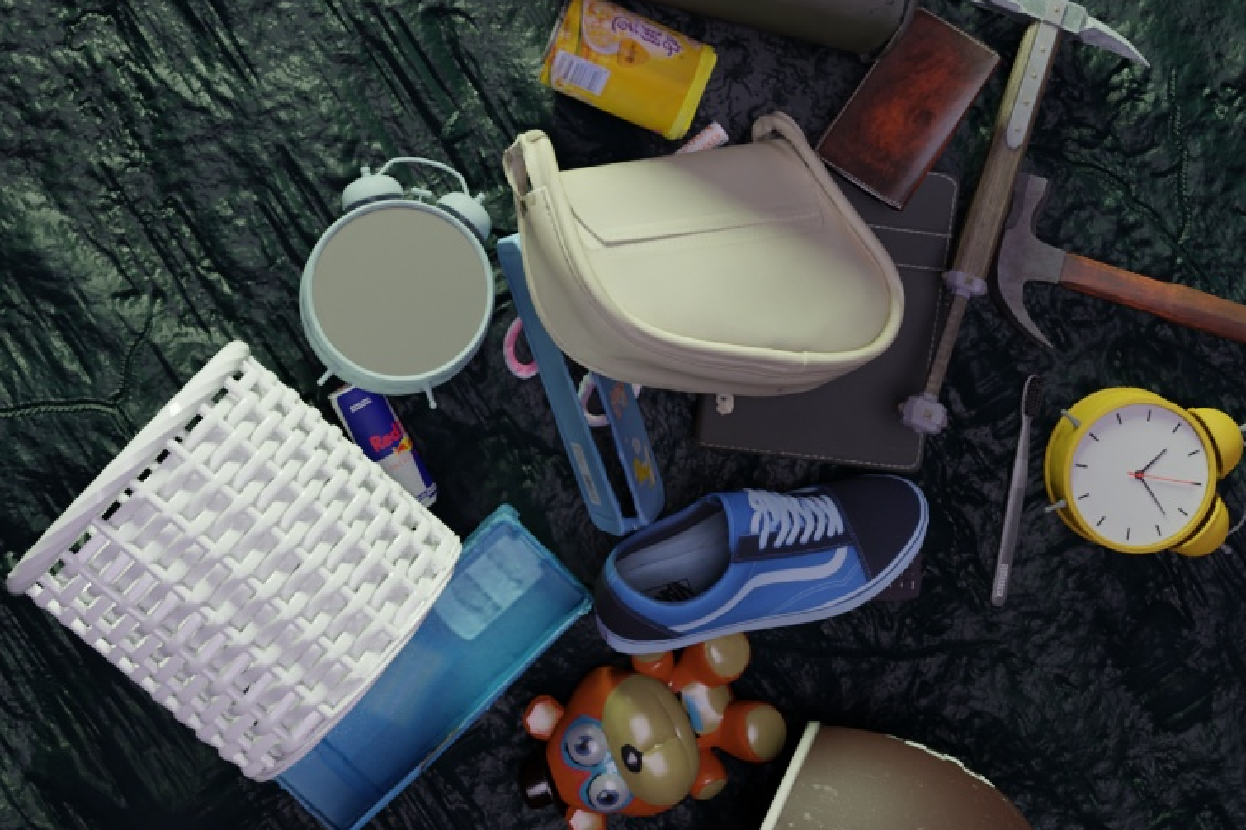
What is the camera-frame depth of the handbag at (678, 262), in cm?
95.5
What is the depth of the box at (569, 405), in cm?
98.2
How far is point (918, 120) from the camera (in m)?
0.993
